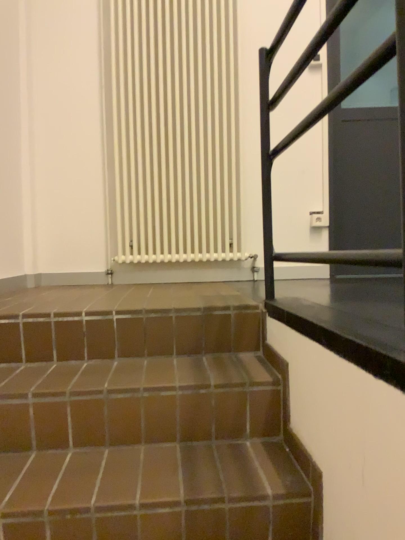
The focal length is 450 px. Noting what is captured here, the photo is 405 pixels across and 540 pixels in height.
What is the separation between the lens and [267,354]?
1.56 metres

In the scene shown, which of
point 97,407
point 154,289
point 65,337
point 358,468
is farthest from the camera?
point 154,289

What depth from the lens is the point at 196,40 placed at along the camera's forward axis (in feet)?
8.61

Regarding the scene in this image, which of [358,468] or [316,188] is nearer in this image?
[358,468]

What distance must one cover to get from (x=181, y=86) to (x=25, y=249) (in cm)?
129

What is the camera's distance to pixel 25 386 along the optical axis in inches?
52.4

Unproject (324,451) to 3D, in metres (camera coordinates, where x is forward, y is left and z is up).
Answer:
(1.02, -0.28, -0.42)

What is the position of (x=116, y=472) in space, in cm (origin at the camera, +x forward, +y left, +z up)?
(117, 22, -54)

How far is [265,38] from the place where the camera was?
266 cm

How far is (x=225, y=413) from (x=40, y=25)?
2576mm

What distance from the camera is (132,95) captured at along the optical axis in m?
2.66

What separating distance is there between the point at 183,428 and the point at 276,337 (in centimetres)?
42

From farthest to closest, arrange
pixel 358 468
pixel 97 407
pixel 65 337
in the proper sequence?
1. pixel 65 337
2. pixel 97 407
3. pixel 358 468

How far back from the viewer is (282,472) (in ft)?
3.80

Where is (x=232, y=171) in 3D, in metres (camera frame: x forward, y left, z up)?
(2.69, -0.18, 0.56)

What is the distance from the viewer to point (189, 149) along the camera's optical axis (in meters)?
2.66

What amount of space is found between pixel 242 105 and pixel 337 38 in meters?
0.75

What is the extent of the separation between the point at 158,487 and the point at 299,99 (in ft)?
7.97

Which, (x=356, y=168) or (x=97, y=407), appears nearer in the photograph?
(x=97, y=407)

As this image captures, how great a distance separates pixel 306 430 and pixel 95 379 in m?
0.63

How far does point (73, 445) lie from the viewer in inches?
51.4

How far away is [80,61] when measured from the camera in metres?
2.74

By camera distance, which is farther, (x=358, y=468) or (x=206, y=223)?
(x=206, y=223)
